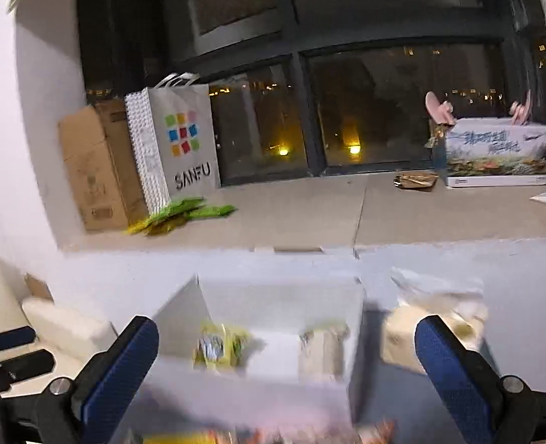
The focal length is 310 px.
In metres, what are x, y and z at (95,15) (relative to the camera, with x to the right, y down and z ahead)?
(-0.745, -0.859, 0.918)

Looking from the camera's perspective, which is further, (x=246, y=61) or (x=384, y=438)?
(x=246, y=61)

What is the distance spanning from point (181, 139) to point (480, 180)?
881 mm

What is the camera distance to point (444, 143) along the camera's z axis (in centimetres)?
64.9

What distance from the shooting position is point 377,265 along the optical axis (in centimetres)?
48.8

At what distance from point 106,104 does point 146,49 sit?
0.583 meters

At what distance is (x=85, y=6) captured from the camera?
854mm

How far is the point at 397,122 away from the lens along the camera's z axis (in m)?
0.887

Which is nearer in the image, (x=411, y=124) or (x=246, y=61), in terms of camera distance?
(x=411, y=124)

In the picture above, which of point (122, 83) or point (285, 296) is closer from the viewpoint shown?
point (285, 296)

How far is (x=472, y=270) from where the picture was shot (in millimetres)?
427

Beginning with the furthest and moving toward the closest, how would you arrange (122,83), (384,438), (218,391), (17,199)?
(122,83) > (17,199) > (218,391) > (384,438)

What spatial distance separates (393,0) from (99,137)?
3.230 feet

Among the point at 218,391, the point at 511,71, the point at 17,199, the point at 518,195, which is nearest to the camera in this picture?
the point at 218,391

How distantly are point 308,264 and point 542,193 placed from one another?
0.586 m

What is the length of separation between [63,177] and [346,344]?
3.201 feet

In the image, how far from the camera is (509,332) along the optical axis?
0.432 m

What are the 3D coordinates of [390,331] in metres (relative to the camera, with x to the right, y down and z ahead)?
(0.152, 0.142, 0.367)

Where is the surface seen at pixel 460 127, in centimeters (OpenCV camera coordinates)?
(43.6, -22.5, 60.7)

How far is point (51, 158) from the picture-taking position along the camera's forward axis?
809 mm

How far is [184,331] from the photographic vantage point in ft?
1.551

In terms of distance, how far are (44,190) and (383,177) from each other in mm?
1055

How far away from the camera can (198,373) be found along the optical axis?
30.3cm
